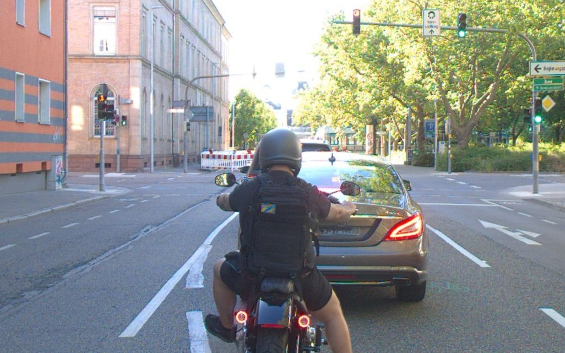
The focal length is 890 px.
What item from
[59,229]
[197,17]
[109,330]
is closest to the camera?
[109,330]

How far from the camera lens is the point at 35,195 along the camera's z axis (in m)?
26.0

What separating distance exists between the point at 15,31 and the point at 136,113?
877 inches

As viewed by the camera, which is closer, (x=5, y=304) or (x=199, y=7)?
(x=5, y=304)

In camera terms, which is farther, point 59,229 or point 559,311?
point 59,229

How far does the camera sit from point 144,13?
164 feet

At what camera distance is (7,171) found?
25495 millimetres

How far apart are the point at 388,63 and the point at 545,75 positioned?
3942cm

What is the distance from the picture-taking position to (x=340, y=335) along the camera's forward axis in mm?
4866

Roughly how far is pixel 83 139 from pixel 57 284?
39104 mm

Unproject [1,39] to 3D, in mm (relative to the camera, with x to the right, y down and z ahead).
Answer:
(-7765, -3616, 24894)

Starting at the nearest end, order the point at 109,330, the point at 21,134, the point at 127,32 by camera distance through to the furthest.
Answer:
the point at 109,330, the point at 21,134, the point at 127,32

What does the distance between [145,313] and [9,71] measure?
61.9 ft

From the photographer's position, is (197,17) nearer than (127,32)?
No

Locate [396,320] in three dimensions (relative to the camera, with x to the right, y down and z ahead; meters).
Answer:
(1.01, 1.21, 7.88)

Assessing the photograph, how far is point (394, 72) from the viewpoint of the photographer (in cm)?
7109

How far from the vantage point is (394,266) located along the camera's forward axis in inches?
310

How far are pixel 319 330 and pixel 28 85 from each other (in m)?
24.2

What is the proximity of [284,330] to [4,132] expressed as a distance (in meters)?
22.1

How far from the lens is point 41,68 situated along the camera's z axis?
2864 cm

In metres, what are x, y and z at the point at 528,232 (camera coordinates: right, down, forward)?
(4.61, 0.99, 16.47)

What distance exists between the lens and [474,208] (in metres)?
22.7

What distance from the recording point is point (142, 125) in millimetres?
48846
